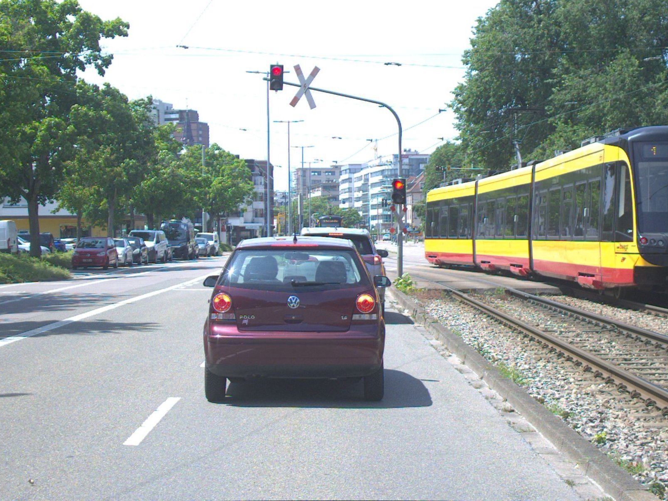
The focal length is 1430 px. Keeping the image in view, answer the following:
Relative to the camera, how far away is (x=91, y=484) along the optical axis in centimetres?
857

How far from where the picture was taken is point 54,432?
430 inches

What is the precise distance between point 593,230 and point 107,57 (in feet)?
119

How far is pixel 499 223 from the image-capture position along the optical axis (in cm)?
4788

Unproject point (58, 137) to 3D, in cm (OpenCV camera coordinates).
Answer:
(-1132, -461, 5873)

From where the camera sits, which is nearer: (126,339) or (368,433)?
(368,433)

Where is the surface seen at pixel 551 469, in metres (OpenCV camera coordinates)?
(1.41, 1.41, 9.27)

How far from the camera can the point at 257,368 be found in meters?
12.1

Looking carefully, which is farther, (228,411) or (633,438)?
(228,411)

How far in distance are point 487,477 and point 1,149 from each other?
4408 centimetres

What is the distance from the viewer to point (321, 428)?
11.2m

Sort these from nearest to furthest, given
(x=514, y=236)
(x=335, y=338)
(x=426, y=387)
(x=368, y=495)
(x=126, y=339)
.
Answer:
(x=368, y=495) → (x=335, y=338) → (x=426, y=387) → (x=126, y=339) → (x=514, y=236)

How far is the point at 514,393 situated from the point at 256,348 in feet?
8.77

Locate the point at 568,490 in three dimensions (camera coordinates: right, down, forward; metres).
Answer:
(1.39, 1.41, 8.48)

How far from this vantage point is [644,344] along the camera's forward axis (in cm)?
1994

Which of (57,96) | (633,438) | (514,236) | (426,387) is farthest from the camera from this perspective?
(57,96)

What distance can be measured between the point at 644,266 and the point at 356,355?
1603 cm

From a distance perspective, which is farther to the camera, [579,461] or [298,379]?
[298,379]

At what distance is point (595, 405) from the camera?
13.0m

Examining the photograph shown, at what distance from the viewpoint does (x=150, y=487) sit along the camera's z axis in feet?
28.1

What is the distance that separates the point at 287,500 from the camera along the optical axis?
807cm

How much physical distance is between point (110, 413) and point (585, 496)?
487 cm

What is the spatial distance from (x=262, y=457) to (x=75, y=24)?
2297 inches
